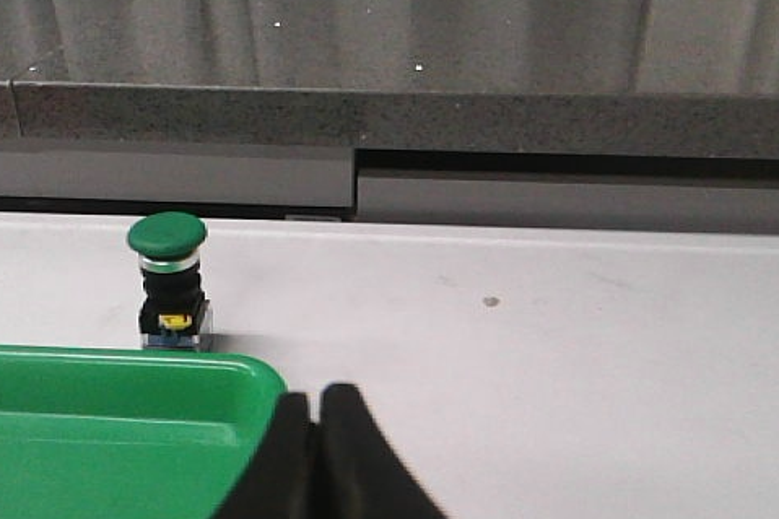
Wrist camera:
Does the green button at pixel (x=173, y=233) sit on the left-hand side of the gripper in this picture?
Yes
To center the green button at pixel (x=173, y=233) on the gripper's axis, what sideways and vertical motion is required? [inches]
Left 2.8 inches; down 2.6 inches
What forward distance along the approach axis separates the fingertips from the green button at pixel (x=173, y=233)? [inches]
10.3 inches
